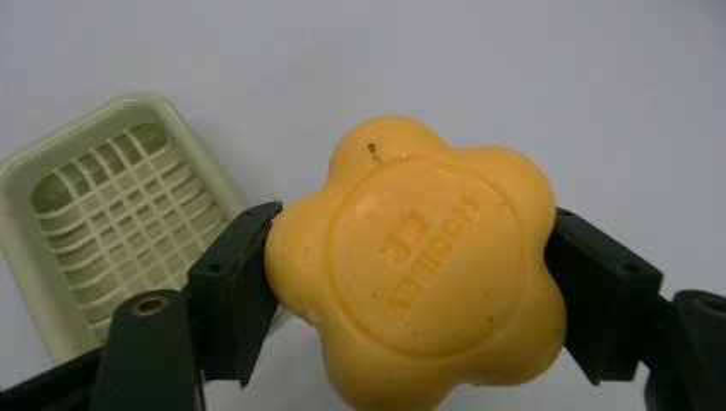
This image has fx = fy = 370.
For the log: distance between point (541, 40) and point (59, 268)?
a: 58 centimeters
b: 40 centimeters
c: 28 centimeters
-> c
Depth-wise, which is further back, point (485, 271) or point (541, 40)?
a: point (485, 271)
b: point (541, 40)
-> b
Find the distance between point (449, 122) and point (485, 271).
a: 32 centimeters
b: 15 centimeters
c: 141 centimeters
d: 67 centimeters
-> b
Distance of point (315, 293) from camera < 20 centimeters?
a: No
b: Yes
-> b
